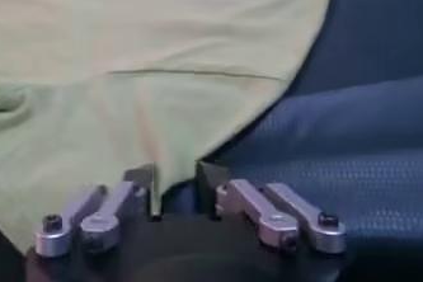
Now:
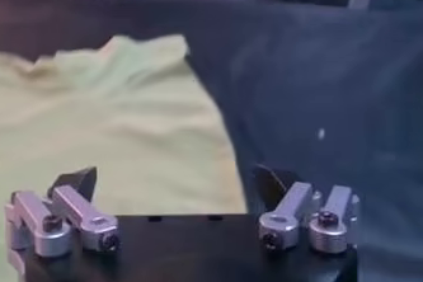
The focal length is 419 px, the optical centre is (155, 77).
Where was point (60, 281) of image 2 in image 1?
on the gripper
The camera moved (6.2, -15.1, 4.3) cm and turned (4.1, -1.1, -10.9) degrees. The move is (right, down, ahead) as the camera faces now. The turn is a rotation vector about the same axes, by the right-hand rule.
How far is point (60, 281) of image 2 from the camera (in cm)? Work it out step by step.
In image 1: it moves with the camera, so can't triangulate
Estimated depth ≈ 14.0 cm
